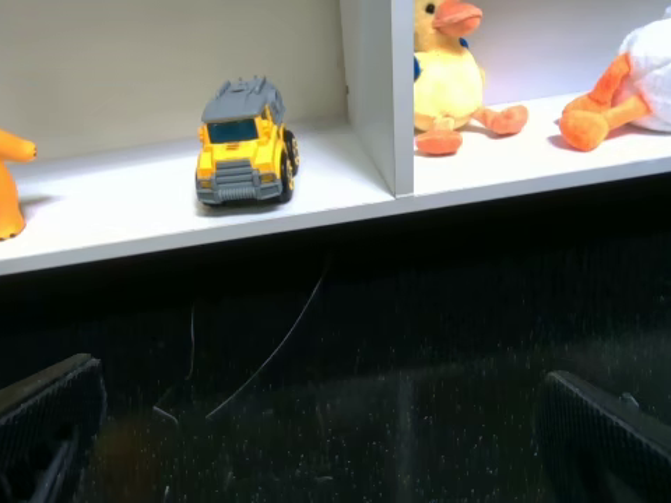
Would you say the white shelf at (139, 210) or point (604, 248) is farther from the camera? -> Point (604, 248)
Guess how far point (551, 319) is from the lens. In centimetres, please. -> 33.0 centimetres
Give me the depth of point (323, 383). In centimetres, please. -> 29.6 centimetres
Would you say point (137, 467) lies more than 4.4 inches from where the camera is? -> Yes
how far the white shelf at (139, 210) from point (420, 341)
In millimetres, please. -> 224 millimetres
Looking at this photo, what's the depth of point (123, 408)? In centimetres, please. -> 28.7 centimetres
